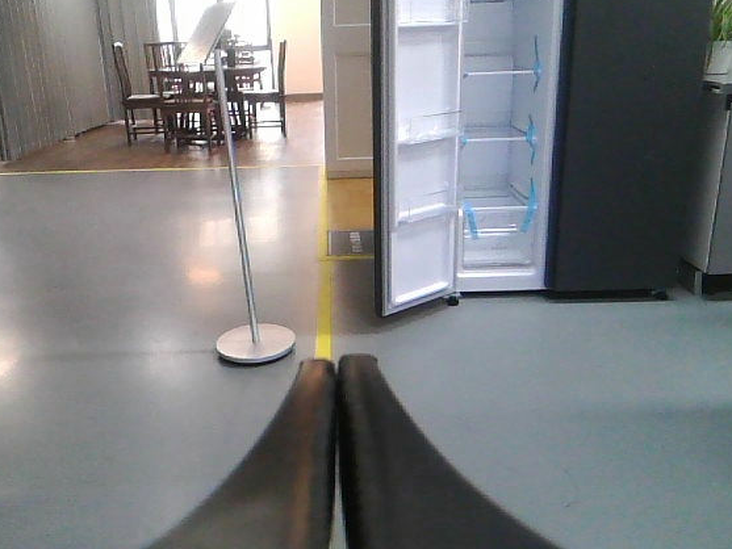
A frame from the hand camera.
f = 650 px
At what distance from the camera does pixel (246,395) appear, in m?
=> It's about 1.92 m away.
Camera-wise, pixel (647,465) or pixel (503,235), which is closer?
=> It looks like pixel (647,465) is nearer.
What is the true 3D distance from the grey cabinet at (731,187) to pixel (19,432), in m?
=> Looks like 2.48 m.
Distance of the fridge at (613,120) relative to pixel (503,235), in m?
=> ~0.57 m
